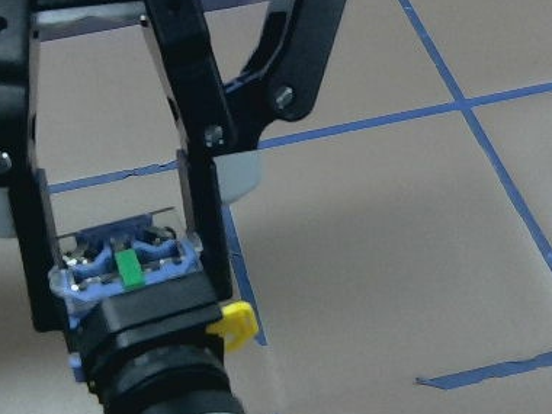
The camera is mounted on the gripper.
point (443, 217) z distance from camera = 57.2 cm
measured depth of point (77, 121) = 62.5 cm
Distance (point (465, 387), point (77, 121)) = 40.6 cm
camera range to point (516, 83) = 65.6 cm
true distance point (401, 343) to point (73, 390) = 24.3 cm
